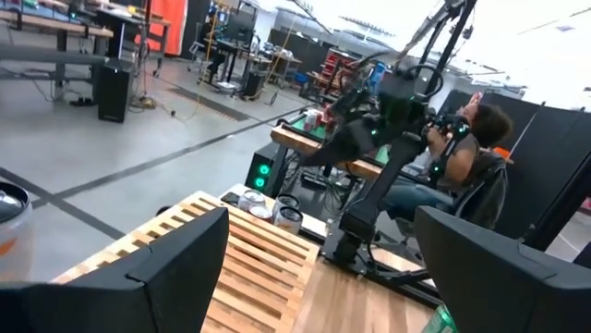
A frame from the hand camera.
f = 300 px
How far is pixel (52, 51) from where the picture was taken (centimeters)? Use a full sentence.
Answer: Pixel (52, 51) lies at roughly 281 centimeters from the camera.
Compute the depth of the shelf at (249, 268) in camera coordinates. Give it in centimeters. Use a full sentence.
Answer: In this image, the depth of the shelf at (249, 268) is roughly 44 centimeters.
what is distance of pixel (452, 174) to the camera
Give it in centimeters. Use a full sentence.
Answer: The distance from the camera to pixel (452, 174) is 184 centimeters.
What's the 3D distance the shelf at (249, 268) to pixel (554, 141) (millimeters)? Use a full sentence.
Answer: The vector from the shelf at (249, 268) to pixel (554, 141) has a length of 4096 millimeters.
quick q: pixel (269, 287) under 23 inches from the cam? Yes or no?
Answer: Yes
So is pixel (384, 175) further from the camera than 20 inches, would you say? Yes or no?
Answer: Yes
